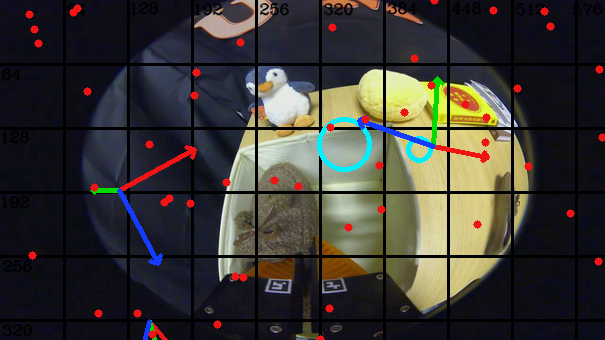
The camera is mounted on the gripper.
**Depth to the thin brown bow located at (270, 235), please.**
Maybe 11.6cm.

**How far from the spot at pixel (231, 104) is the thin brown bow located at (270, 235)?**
It comes to 79.3cm.

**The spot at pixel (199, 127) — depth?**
Its depth is about 57.5cm.

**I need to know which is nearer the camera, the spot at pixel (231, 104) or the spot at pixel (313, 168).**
The spot at pixel (313, 168) is closer.

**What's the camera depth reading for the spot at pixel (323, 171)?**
23.2cm from the camera.

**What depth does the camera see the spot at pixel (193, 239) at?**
I'd say 49.5cm.

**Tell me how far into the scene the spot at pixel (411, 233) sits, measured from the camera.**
The spot at pixel (411, 233) sits about 9.9cm away.

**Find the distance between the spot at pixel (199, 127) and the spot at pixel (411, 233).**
About 83.2cm.

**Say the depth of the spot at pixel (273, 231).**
That's 11.9cm.

